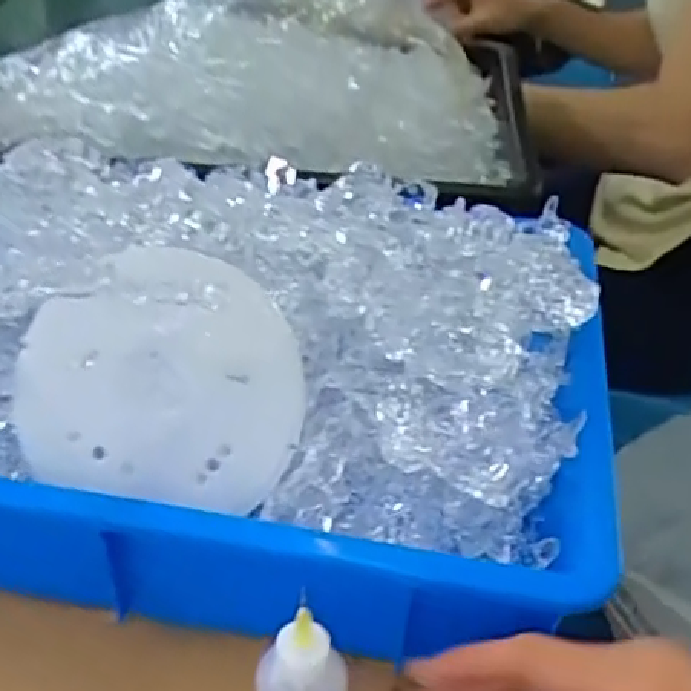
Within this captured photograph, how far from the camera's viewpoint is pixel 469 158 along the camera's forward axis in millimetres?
621

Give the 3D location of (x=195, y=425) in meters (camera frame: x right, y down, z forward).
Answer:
(-0.066, 0.035, 0.372)

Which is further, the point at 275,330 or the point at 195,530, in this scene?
the point at 275,330

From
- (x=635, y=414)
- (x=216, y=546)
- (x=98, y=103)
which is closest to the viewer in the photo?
(x=216, y=546)

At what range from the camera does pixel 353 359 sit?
0.38 m

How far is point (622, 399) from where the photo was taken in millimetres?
974

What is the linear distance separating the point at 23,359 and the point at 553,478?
255mm

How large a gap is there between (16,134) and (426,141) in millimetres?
287

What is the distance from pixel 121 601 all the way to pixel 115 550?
0.04 m

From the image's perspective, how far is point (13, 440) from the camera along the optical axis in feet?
1.26

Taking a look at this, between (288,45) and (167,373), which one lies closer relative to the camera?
(167,373)

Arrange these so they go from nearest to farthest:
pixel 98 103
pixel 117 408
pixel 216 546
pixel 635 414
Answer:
pixel 216 546
pixel 117 408
pixel 98 103
pixel 635 414

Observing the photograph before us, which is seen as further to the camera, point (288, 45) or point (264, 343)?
point (288, 45)

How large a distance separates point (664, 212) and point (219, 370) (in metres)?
0.66

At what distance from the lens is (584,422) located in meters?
0.39

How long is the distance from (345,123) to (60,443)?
31.0cm

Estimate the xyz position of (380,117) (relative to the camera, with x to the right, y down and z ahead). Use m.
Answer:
(0.023, -0.156, 0.604)

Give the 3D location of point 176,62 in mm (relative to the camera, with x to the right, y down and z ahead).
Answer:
(-109, -183, 560)

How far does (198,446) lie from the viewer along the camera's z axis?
0.37 meters

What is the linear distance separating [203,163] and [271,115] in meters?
0.06

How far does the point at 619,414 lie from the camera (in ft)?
3.20

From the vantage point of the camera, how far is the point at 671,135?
801 mm

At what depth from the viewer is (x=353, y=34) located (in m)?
0.64
